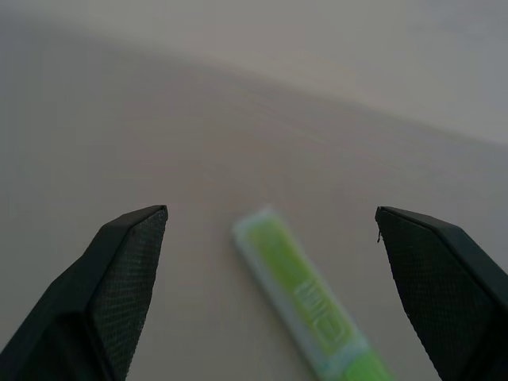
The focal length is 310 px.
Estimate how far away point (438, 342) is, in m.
0.069
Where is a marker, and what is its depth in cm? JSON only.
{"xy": [305, 305], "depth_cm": 15.3}
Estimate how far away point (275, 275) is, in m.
0.157
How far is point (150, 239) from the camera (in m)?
0.087
